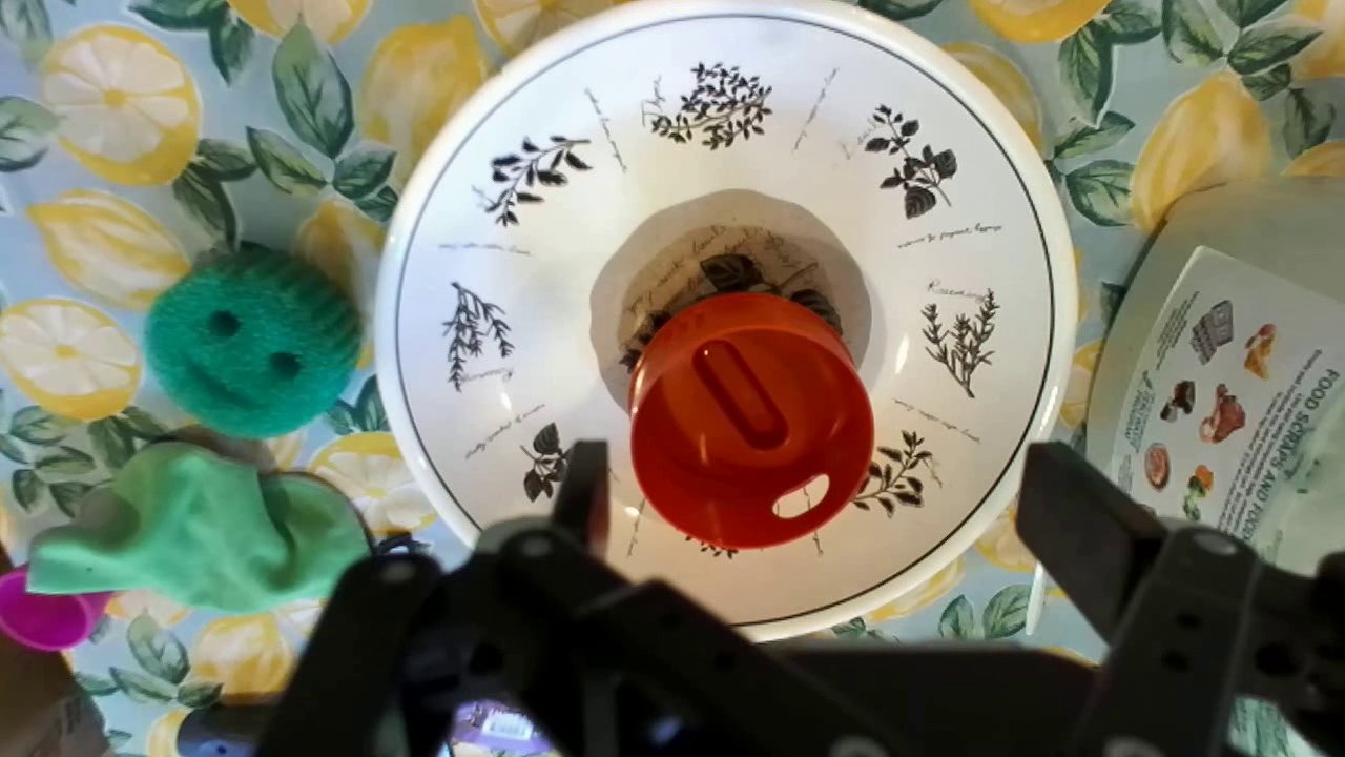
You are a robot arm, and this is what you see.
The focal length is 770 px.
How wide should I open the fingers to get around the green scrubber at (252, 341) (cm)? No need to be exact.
About 10 centimeters, judging by the image.
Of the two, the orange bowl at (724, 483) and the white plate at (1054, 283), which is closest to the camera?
The white plate is nearer.
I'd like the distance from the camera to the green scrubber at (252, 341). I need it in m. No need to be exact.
That's 0.39 meters.
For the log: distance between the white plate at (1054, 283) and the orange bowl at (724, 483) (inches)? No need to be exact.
About 8 inches apart.
